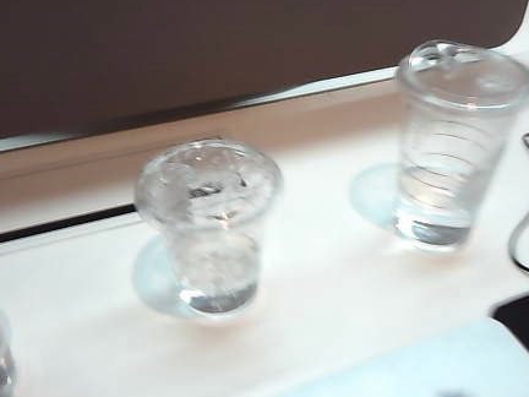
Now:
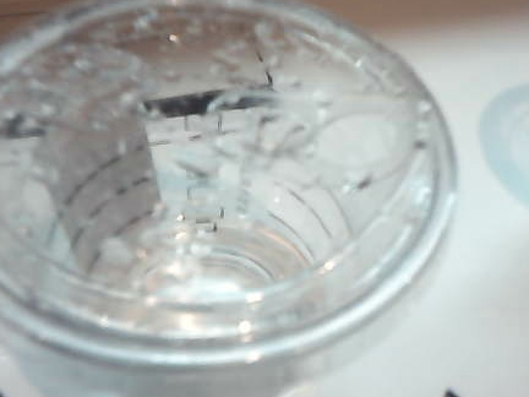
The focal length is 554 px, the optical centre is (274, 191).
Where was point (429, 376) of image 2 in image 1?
[316, 290]
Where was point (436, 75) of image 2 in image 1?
[328, 165]
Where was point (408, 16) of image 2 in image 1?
[314, 136]
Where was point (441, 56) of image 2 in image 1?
[331, 155]
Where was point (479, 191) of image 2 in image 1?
[345, 217]
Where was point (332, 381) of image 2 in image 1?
[274, 295]
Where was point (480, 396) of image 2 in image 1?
[338, 295]
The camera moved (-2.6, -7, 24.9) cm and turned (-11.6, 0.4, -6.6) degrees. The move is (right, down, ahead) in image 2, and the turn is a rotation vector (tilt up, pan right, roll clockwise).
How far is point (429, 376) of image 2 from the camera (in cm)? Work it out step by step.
Match in image 1: (316, 290)
Lens distortion: small
With the camera's turn undone = (316, 290) rotated by (11.6, -0.4, 6.6) degrees = (306, 181)
Parallax in y = 181 − 376 = -195 px
Pixels from centre = 181 − 191 = -10 px
Depth = (focal length × move down − pixels from centre × move ahead) / parallax = (554 × (-7) − (-10) × 24.9) / (-195) = (-3878 − (-249)) / (-195) = -3629 / (-195) = 18.6 cm
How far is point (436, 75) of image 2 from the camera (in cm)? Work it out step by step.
Match in image 1: (328, 165)
Lens distortion: small
With the camera's turn undone = (328, 165) rotated by (11.6, -0.4, 6.6) degrees = (335, 57)
Parallax in x = 335 − 436 = -101 px
Pixels from centre = 335 − 274 = 61 px
Depth = (focal length × move right − pixels from centre × move ahead) / parallax = (554 × (-2.6) − 61 × 24.9) / (-101) = (-1440.4 − 1518.9) / (-101) = -2959.3 / (-101) = 29.3 cm
